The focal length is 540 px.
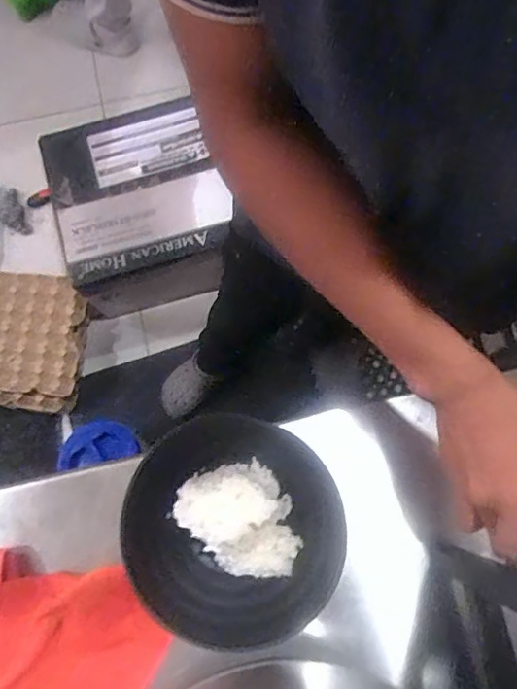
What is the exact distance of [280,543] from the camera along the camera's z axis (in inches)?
18.37

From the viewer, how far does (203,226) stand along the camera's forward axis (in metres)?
1.12

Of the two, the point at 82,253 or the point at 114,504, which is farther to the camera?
the point at 82,253

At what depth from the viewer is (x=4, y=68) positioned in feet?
5.13

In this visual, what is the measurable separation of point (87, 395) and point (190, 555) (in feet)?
2.98

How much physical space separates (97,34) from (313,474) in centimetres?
146.7

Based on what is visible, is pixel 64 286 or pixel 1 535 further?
pixel 64 286

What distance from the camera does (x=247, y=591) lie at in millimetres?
458

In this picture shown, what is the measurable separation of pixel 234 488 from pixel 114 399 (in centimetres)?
89.7

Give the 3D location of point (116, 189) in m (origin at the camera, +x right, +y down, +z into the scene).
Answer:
(-0.307, -0.333, 1.162)

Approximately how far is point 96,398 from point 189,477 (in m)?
0.88

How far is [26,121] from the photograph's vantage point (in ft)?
5.06

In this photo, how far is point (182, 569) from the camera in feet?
1.51

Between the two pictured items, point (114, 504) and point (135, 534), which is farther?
point (114, 504)

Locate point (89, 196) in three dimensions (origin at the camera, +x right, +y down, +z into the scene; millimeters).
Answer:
(-361, -316, 1153)

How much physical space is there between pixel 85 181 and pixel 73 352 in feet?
1.23

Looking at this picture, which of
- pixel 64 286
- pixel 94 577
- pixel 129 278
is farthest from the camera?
pixel 64 286

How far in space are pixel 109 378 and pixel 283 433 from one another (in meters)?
0.89

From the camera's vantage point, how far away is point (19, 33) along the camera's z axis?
1.58 m

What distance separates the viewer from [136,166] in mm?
1174

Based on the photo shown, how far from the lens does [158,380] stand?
1282 mm

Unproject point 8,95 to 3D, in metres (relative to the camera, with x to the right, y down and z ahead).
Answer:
(-0.721, -0.716, 1.548)

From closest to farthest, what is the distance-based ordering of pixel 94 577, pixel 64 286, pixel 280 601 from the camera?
pixel 280 601
pixel 94 577
pixel 64 286
